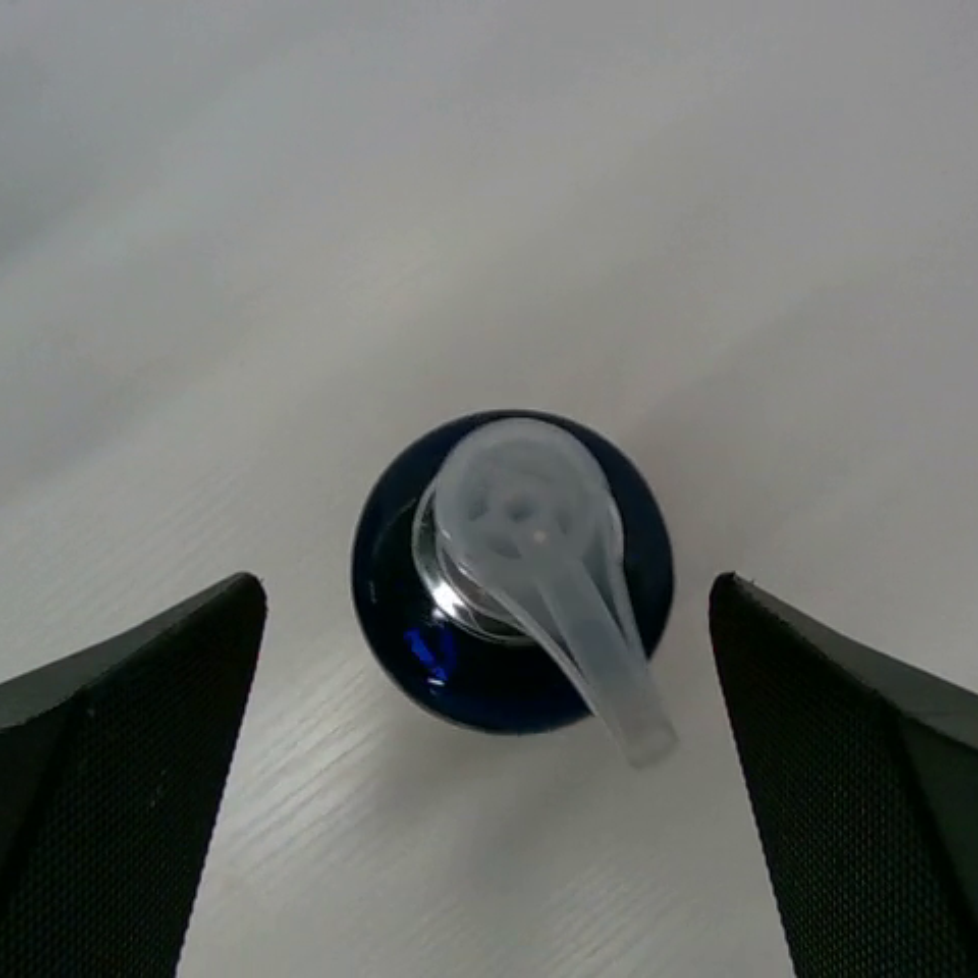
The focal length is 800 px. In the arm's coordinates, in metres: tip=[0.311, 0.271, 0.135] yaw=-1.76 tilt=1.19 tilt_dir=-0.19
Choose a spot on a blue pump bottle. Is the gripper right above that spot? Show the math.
Blue pump bottle: pixel (414, 622)
Going straight down, the gripper lands at: (492, 648)
Error right in the picture ≈ -0.013 m
Error up in the picture ≈ -0.009 m (as if seen from straight overhead; perspective puts the point's pixel above the landing spot)
Picture right, in the arm's axes = (cos(yaw), sin(yaw)) = (cos(-1.76), sin(-1.76)) = (-0.188, -0.982)
Picture up, in the arm's axes = (-sin(yaw), cos(yaw)) = (0.982, -0.188)
Move = error right · picture right + error up · picture up = -0.013 · (-0.188, -0.982) + (-0.009) · (0.982, -0.188) = (-0.006, 0.014) m
Goal = tip + move = (0.311, 0.271) + (-0.006, 0.014) = (0.305, 0.285) m
Distance to move = √((-0.006)² + 0.014²) = 0.015 m
Lined up (within 0.02 m)? 0.015 < 0.02, so yes
